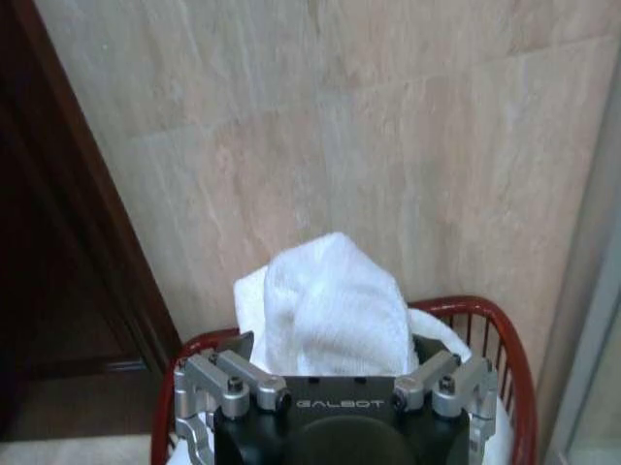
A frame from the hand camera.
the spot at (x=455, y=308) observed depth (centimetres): 37.1
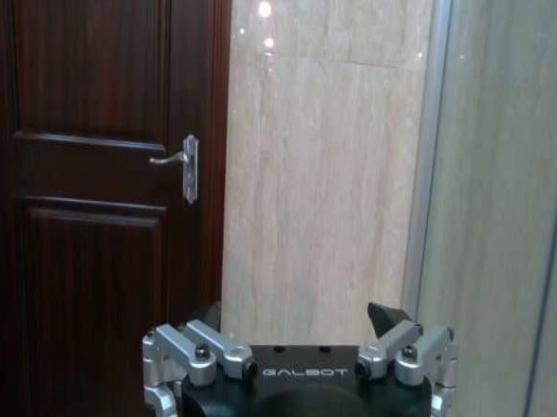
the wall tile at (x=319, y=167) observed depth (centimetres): 81.0
